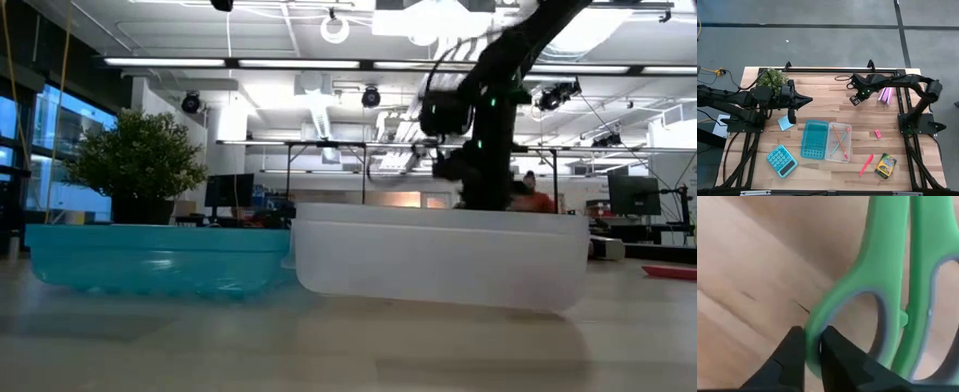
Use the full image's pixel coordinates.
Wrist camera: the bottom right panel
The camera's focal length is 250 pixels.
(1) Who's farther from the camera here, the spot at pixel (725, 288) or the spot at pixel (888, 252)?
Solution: spot at pixel (725, 288)
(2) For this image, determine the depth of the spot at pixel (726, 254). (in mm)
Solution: 122
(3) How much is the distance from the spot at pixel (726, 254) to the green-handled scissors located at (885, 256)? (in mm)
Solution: 77
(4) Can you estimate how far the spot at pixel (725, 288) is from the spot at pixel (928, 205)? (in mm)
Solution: 100
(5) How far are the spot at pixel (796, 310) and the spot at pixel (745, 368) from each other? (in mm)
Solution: 44
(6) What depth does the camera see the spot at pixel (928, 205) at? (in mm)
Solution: 104
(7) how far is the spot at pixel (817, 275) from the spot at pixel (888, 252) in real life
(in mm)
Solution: 39
